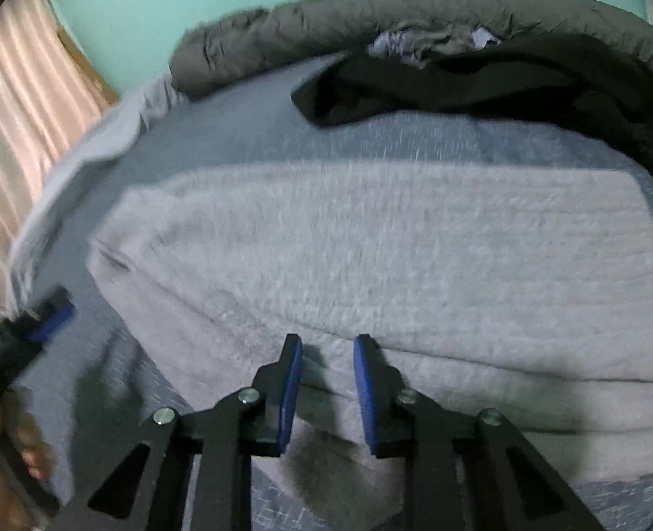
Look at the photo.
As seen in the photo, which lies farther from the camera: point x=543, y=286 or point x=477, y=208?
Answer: point x=477, y=208
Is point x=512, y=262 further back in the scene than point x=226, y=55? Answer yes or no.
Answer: no
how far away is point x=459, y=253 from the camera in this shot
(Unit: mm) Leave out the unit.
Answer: 144
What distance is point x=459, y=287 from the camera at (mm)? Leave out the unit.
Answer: 133
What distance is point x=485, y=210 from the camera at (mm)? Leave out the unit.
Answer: 151
